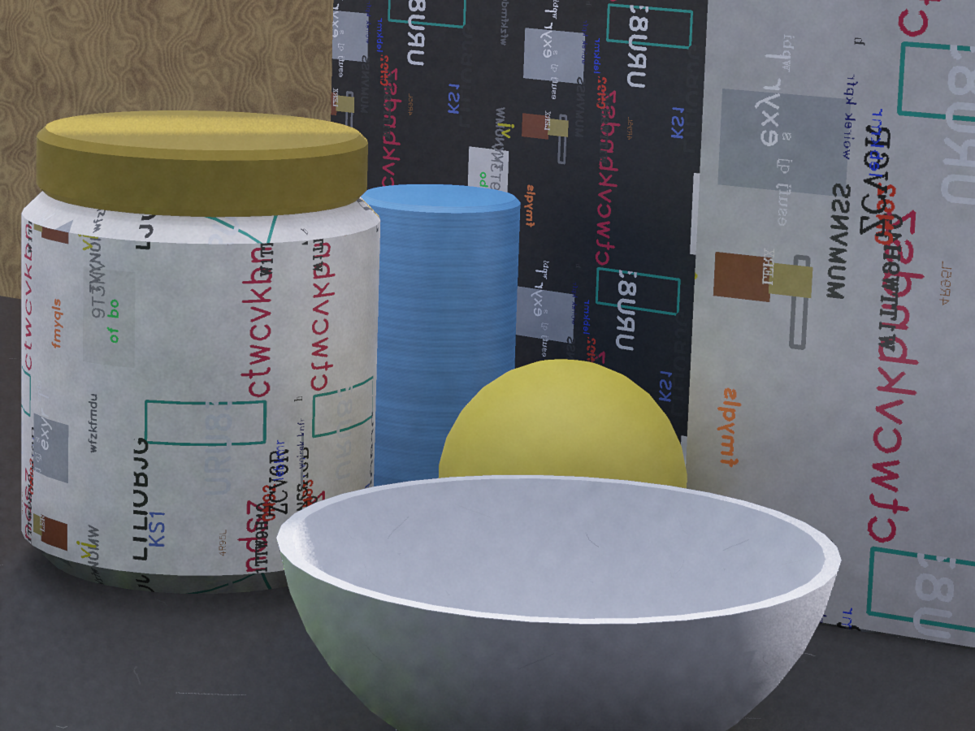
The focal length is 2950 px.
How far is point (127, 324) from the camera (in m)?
0.65
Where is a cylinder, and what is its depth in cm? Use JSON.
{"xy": [439, 315], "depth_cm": 73.6}
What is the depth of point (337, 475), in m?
0.68
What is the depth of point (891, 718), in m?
0.60
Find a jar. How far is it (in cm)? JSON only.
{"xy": [193, 342], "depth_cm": 65.1}
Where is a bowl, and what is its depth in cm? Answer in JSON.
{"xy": [556, 574], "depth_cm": 61.7}
